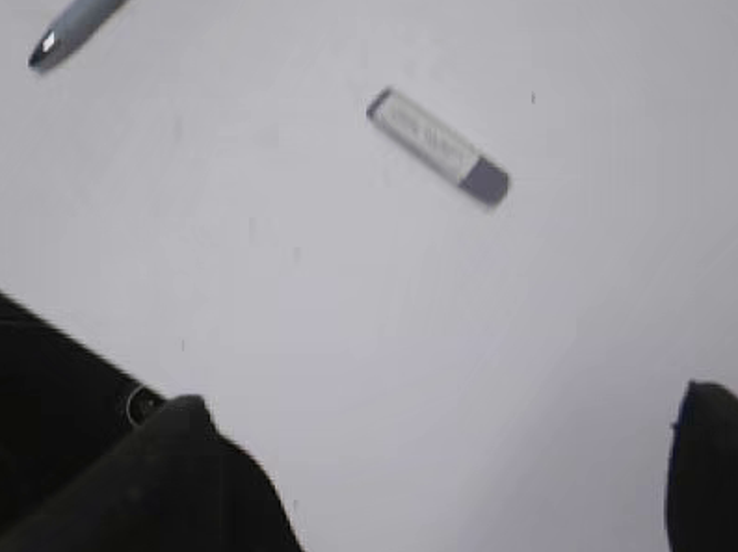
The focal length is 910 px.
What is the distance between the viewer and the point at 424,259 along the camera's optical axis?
1.189 feet

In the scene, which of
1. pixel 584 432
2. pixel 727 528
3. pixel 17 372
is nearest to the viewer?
pixel 727 528

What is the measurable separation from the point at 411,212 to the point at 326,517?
0.406ft

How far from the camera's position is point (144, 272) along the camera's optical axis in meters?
0.368

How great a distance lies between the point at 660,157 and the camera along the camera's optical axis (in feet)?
1.183

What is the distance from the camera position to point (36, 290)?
0.370 meters

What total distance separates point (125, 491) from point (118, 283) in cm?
28.4

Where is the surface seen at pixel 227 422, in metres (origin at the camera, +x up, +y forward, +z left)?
(-0.057, 0.363, 0.054)

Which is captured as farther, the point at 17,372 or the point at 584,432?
the point at 17,372

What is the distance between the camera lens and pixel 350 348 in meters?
0.362

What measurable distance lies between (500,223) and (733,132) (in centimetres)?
10.3

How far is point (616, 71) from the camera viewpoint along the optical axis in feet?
1.193

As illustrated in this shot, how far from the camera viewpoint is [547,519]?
13.94 inches

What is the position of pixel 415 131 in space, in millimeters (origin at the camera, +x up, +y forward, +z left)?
(57, 357, -18)

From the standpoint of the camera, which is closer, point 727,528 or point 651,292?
point 727,528

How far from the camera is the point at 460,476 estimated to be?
14.05 inches

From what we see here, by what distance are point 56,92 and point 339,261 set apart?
5.06 inches

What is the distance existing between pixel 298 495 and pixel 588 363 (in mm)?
125

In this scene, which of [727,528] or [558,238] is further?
[558,238]

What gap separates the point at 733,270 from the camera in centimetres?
35.6

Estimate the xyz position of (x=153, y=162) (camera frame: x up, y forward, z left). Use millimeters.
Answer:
(45, 370, 84)

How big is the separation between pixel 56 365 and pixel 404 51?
0.721 meters

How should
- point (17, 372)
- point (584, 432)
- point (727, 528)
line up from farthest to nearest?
point (17, 372), point (584, 432), point (727, 528)
